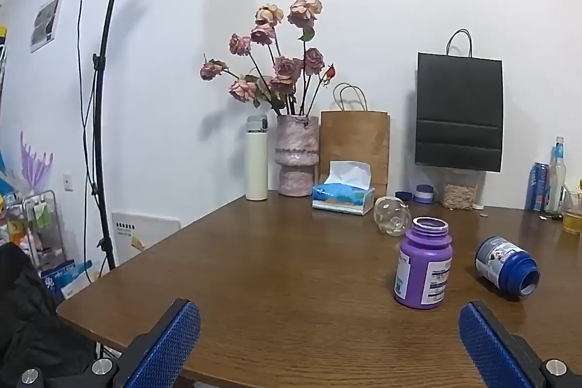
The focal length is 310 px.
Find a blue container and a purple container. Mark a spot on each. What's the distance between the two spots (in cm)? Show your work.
Blue container: pixel (505, 267), depth ≈ 35.3 cm
Purple container: pixel (423, 264), depth ≈ 32.2 cm
Difference across the image ≈ 13.0 cm
Depth difference = 35.3 - 32.2 = 3.1 cm
Total distance = √(difference across the image² + depth difference²) = √(13.0² + 3.1²) = 13.4 cm
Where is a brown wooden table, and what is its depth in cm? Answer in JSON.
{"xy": [281, 294], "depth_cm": 36.4}
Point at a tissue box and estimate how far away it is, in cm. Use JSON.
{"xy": [343, 194], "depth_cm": 72.9}
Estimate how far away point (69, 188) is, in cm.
116.6
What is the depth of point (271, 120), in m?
0.95
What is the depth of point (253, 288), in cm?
37.3
